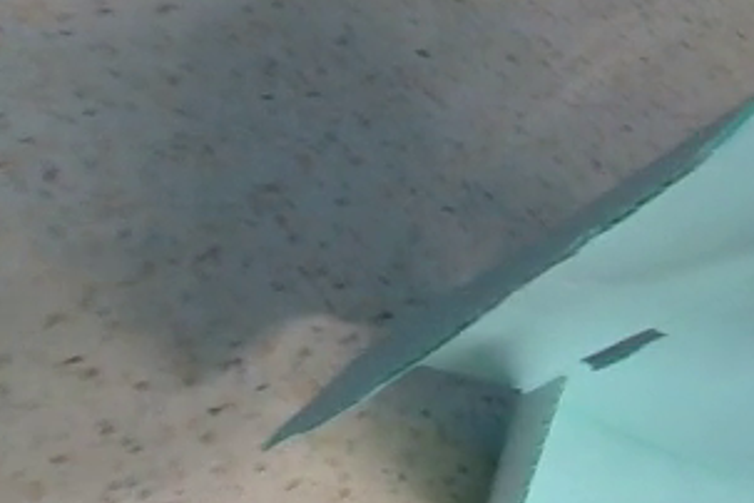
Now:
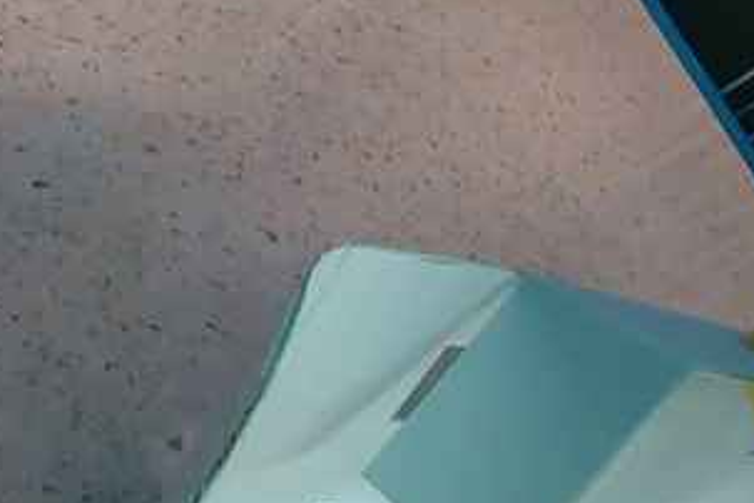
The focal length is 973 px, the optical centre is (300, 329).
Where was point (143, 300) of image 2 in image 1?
[481, 170]
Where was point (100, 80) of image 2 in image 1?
out of view
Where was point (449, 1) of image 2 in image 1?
out of view
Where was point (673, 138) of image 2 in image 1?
out of view
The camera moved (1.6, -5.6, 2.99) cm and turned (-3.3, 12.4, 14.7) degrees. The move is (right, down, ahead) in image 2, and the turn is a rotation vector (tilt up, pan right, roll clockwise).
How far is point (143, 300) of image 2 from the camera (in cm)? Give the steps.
Same point in image 1: (481, 170)
Lens distortion: small
Without the rotation = (481, 170) rotated by (3.3, -12.4, -14.7) degrees = (218, 100)
Disparity in y = 100 - 300 = -200 px
Pixels from centre = 100 - 329 = -229 px
Depth = (focal length · move down - pixels from centre · move ahead) / disparity = (973 · (-5.6) - (-229) · 2.99) / (-200) = (-5448.8 - (-684.71)) / (-200) = -4764.09 / (-200) = 23.8 cm
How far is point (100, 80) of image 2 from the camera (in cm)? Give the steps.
Same point in image 1: out of view, so can't triangulate
Estimated depth ≈ 26.1 cm
